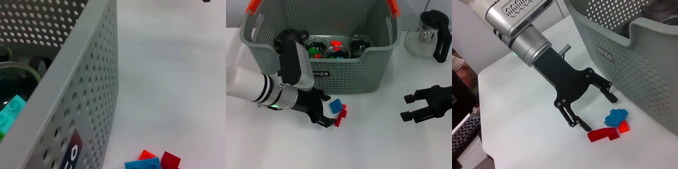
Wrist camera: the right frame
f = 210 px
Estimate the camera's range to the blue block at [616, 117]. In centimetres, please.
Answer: Around 35 centimetres.
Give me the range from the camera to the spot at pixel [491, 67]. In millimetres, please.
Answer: Around 737 millimetres.
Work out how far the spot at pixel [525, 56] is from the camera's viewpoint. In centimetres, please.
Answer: Around 32 centimetres.
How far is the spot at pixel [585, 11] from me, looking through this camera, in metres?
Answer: Around 0.47 metres.
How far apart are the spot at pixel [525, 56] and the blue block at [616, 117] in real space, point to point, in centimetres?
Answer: Around 17 centimetres.
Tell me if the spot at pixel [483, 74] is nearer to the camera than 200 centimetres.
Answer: Yes.
